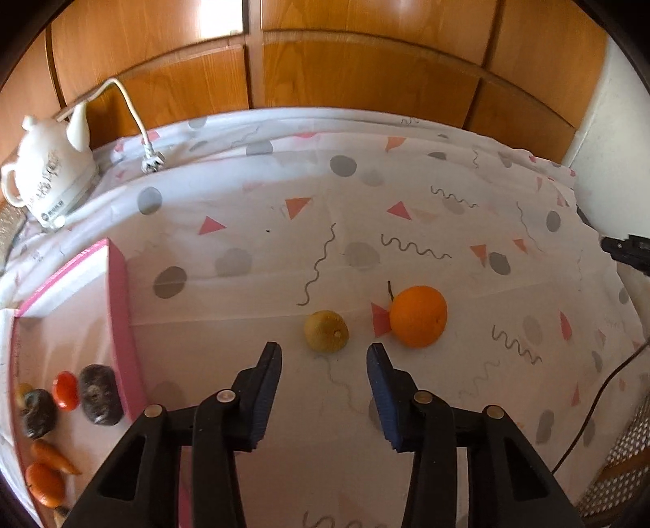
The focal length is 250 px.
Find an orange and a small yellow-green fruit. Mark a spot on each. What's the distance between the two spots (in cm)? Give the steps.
Orange: pixel (418, 316), depth ≈ 14.1 cm
Small yellow-green fruit: pixel (326, 336), depth ≈ 14.2 cm
Gap across the image ≈ 5.6 cm
Depth gap = 14.2 - 14.1 = 0.1 cm
Distance = √(gap across the image² + depth gap²) = √(5.6² + 0.1²) = 5.6 cm
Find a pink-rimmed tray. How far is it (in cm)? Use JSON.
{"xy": [118, 284], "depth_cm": 14.8}
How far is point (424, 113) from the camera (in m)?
0.335
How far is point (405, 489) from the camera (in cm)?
10.6
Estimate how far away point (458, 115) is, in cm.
33.1
